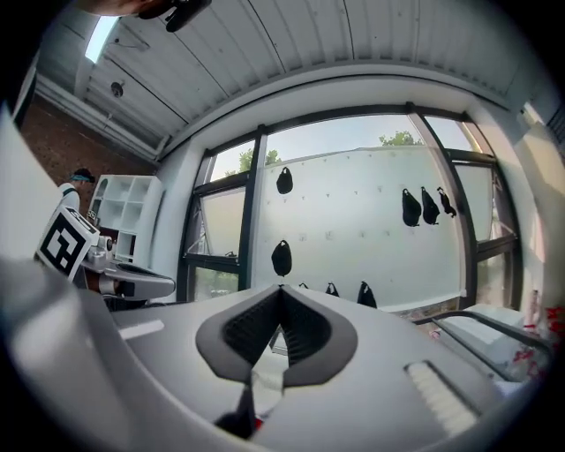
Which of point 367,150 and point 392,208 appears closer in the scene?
point 392,208

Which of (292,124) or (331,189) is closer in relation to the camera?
(331,189)

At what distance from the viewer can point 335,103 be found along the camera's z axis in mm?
1051

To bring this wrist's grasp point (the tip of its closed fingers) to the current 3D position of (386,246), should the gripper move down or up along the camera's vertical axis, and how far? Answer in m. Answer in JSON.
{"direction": "down", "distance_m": 0.121}

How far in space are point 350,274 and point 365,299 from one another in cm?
19.6

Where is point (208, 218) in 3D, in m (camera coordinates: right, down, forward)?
(-0.872, -0.022, 1.463)

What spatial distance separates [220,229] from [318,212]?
40.05 inches

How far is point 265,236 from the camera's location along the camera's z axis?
42.43 inches

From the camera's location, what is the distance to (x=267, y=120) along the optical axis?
1.313 meters

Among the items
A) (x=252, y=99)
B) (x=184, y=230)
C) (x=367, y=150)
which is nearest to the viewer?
(x=367, y=150)

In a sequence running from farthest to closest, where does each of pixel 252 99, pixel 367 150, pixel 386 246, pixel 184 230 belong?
pixel 184 230
pixel 252 99
pixel 367 150
pixel 386 246

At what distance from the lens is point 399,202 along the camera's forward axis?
76.9 centimetres

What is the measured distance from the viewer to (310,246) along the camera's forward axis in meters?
0.929

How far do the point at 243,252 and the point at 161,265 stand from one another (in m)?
0.986

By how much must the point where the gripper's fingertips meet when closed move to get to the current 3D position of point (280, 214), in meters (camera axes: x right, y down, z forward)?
(-0.012, -0.097, 0.974)

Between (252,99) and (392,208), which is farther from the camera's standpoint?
(252,99)

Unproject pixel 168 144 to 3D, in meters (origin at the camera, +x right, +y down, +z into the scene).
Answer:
(-1.909, -1.269, 1.639)

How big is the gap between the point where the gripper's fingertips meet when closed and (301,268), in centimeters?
86.4

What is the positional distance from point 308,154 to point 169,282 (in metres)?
1.283

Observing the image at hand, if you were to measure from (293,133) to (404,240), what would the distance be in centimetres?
140.5

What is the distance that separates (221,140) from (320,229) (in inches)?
67.45

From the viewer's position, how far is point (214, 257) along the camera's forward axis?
3.666 feet

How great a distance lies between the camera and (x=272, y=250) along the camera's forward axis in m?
1.025

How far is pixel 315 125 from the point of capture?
122.0 cm

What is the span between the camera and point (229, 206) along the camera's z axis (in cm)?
137.3

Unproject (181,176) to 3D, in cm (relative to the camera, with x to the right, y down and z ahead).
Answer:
(-122.0, -53.4, 134.5)

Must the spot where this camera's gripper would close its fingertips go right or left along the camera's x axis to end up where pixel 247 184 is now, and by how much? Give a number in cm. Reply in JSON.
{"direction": "left", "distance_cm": 30.7}
